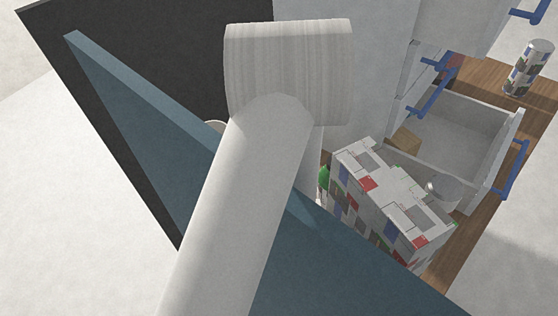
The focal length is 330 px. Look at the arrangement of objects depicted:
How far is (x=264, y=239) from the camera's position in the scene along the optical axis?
0.688 ft

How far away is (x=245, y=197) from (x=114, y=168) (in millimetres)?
1977

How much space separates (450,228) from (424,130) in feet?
1.434

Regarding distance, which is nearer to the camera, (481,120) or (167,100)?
(167,100)

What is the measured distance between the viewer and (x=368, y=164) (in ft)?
1.435

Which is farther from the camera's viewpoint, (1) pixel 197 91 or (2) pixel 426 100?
(1) pixel 197 91

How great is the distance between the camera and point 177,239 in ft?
4.850

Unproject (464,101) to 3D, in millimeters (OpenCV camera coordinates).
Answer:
(401, -122, 723)

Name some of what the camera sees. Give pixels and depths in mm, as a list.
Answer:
- box [386, 205]: 397 mm
- can [528, 67]: 762 mm

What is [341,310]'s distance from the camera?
1.045 ft

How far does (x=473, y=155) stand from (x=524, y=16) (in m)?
0.365

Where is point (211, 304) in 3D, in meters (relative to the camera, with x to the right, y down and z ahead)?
(-0.039, 0.085, 0.195)

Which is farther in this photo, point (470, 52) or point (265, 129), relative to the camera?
point (470, 52)

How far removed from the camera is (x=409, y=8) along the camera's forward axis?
0.436 meters

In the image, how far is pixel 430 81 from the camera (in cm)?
69.7

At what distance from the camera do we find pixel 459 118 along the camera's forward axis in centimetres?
75.8

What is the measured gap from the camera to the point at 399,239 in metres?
0.385

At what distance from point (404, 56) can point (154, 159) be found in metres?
0.408
